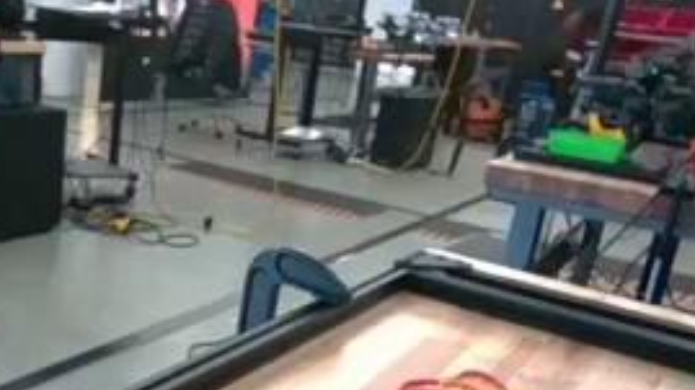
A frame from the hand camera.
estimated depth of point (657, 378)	0.70 meters
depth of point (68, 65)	4.73 meters
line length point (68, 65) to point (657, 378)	4.52 meters
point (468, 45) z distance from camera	5.42 meters
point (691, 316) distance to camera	0.83 meters
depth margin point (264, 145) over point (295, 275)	5.20 meters
